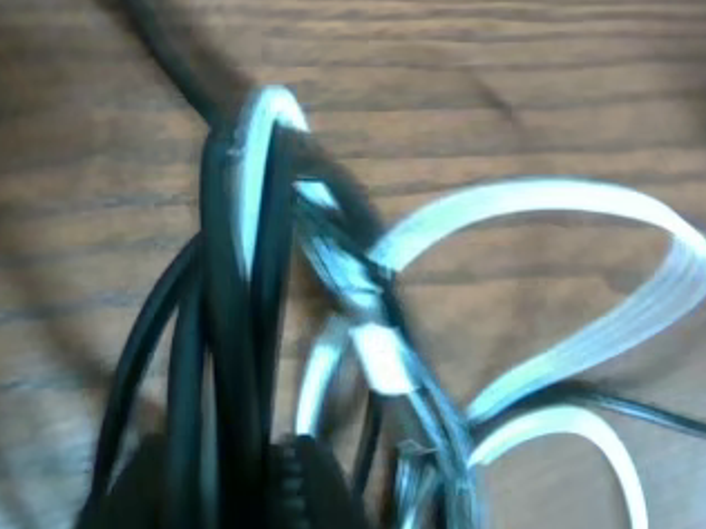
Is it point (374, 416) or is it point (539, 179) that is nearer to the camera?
point (374, 416)

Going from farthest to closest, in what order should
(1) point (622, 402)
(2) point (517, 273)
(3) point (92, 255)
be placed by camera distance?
(1) point (622, 402), (2) point (517, 273), (3) point (92, 255)

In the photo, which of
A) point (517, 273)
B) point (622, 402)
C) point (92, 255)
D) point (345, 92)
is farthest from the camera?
point (622, 402)

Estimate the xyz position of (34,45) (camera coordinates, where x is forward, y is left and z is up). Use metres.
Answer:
(0.142, 0.067, 0.046)

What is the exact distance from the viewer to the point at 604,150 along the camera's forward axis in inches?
9.44

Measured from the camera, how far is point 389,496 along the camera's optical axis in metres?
0.199

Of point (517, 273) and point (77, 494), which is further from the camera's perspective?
point (517, 273)

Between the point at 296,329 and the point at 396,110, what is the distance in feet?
0.210

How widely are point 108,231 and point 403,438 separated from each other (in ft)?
0.318

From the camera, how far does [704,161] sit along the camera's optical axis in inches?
10.53

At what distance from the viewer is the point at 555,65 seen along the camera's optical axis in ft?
0.742

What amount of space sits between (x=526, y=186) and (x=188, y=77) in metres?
0.108

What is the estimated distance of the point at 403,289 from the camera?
198 millimetres

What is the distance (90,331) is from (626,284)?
17.1cm

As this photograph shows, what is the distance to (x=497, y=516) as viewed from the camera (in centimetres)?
22.0

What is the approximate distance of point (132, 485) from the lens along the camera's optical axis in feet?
0.248

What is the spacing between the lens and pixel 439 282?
20.5 centimetres

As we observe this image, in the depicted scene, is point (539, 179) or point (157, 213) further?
point (539, 179)

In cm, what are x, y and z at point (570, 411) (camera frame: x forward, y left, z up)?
(23.6, -6.4, -4.4)

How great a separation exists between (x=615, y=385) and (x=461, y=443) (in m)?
0.064

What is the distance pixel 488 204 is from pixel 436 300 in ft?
0.105

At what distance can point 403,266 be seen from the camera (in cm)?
19.8

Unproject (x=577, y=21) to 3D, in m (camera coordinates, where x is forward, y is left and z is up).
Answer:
(0.231, -0.067, 0.075)
